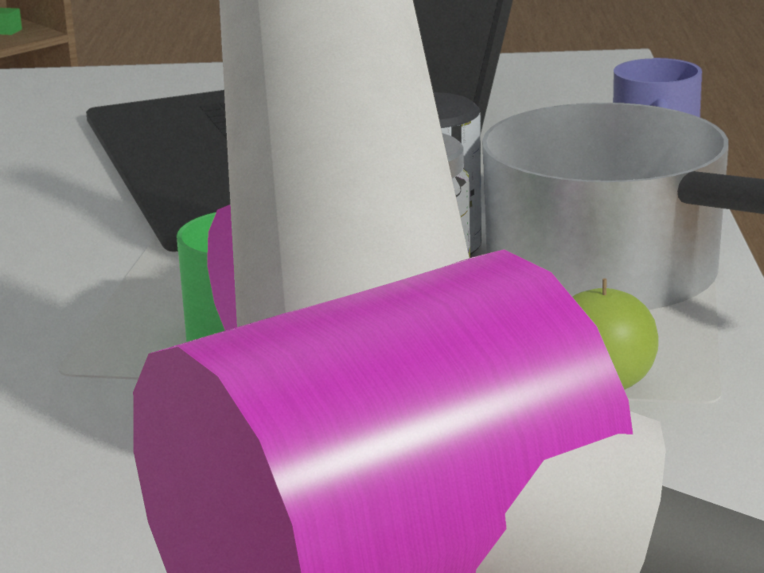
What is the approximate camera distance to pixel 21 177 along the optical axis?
1.413m

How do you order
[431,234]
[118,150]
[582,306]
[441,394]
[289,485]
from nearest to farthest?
[289,485], [441,394], [431,234], [582,306], [118,150]

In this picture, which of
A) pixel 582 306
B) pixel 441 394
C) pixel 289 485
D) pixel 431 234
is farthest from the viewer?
pixel 582 306

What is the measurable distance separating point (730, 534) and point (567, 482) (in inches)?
2.21

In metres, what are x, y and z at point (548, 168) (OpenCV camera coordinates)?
(0.125, -0.089, 1.242)

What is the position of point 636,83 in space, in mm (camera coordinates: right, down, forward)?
(199, -159, 1297)

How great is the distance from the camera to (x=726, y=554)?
45.5cm

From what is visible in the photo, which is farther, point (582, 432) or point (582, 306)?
point (582, 306)

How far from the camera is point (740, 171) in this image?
322.5cm

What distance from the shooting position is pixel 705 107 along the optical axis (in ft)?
11.793

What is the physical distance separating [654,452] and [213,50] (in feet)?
12.447

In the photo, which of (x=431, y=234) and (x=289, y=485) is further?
(x=431, y=234)

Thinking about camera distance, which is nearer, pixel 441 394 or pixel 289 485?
pixel 289 485

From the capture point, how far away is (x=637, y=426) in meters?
0.456

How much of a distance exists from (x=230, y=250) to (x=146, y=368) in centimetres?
43.7

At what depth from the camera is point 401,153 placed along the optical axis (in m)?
0.519

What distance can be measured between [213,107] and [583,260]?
532mm

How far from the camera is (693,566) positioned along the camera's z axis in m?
0.452

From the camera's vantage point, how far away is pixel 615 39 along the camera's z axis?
4117 mm

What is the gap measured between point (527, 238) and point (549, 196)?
0.126 feet

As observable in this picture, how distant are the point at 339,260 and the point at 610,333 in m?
0.526

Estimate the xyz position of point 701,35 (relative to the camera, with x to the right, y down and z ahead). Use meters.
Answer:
(0.795, -0.625, 4.122)

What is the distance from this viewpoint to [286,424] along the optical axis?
1.330 feet
